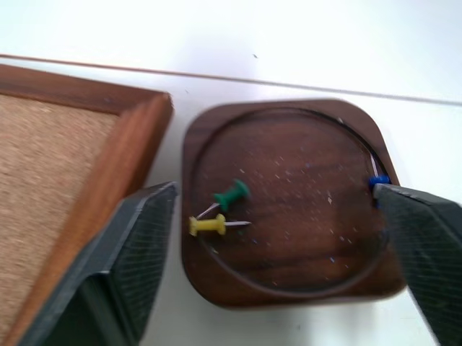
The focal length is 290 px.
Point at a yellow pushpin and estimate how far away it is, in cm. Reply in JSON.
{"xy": [219, 223], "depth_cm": 11.2}
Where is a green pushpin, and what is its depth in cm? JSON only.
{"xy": [240, 191], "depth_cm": 12.1}
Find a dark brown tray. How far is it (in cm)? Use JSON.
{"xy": [313, 246], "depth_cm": 11.2}
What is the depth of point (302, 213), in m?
0.12
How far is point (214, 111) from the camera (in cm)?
13.8
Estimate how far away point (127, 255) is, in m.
0.06
